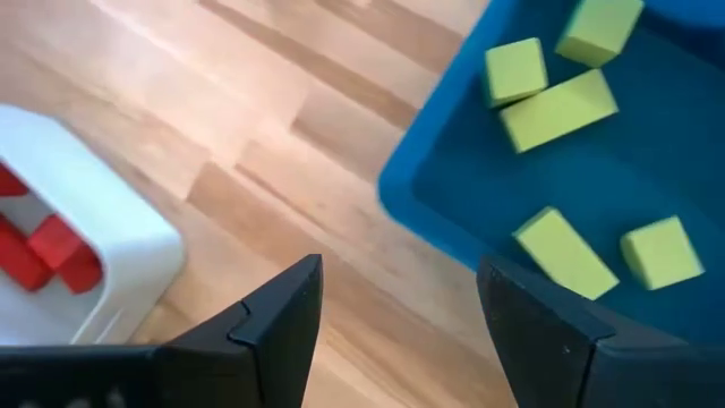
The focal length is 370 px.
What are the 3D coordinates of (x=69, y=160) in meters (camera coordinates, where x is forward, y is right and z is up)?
(0.260, -0.215, 0.032)

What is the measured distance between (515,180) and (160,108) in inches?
10.69

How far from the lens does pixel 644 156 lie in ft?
0.76

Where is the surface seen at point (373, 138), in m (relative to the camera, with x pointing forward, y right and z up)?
(0.262, 0.003, 0.048)

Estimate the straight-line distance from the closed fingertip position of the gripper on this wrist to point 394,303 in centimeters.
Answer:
16.8

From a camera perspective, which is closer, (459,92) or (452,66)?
(452,66)

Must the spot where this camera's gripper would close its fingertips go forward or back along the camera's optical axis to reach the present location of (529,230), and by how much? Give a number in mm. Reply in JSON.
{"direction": "forward", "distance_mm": 123}

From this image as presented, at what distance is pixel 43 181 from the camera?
219 mm

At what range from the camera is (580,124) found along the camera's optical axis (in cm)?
22.2

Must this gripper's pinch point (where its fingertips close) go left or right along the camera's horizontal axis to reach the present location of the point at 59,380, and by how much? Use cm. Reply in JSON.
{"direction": "left", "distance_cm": 4.2}

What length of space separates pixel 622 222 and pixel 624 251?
18 millimetres

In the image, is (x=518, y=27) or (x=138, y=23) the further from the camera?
(x=138, y=23)

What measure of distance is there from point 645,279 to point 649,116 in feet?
0.34

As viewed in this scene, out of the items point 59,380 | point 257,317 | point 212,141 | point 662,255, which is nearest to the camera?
point 59,380

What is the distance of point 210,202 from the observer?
283mm

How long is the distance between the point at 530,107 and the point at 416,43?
0.09 meters

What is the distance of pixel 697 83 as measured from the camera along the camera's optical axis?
0.734 ft

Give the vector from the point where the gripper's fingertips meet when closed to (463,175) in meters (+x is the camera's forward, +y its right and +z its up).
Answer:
(0.140, 0.054, 0.039)

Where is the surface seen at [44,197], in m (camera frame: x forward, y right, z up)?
(0.209, -0.187, 0.005)

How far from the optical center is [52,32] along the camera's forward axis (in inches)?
11.64

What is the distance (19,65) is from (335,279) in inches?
12.50

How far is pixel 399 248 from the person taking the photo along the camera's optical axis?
0.27 metres

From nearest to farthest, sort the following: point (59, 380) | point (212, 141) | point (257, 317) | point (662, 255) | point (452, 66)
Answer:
point (59, 380), point (257, 317), point (452, 66), point (662, 255), point (212, 141)

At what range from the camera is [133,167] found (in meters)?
0.29

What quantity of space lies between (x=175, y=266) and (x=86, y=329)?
0.07m

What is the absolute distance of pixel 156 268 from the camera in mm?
251
